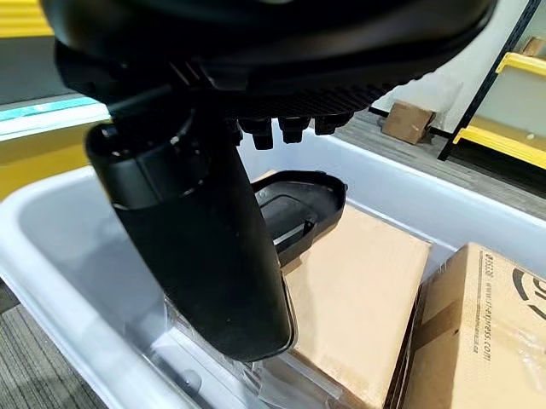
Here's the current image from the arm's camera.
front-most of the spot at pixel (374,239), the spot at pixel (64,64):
the spot at pixel (64,64)
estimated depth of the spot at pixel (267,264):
7.9 centimetres
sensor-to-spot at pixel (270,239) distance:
8.5 centimetres
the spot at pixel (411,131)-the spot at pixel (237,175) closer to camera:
the spot at pixel (237,175)
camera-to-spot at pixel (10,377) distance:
49.8 centimetres
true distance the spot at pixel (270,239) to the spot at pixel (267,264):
0.9 centimetres
